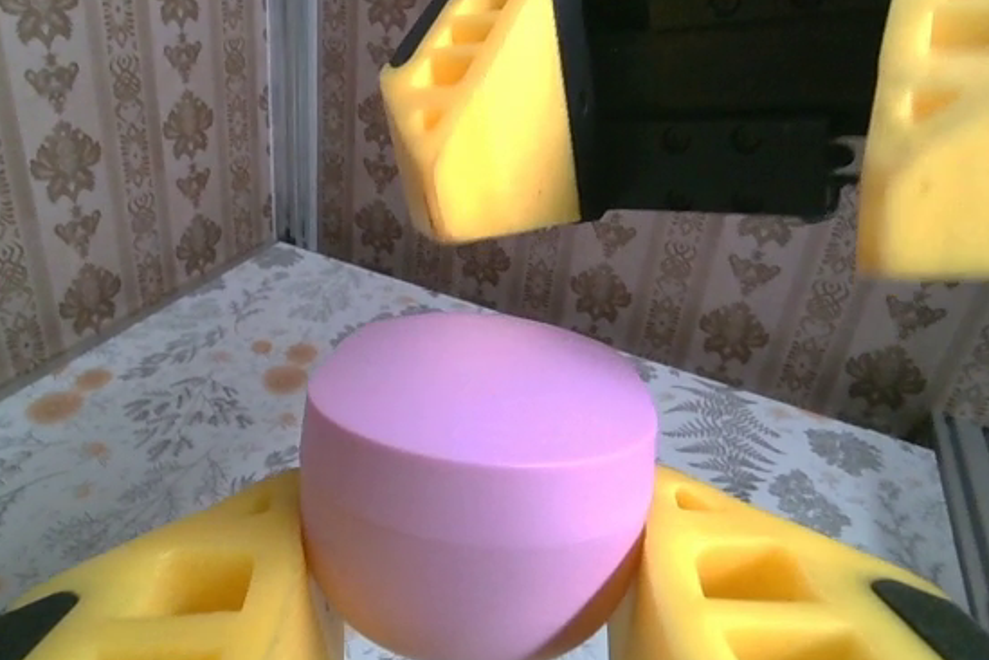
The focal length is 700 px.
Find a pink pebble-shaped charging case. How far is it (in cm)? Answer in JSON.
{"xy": [478, 448], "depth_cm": 6.3}
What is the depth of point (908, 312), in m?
0.630
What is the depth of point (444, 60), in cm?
13.3
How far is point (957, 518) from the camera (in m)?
0.533
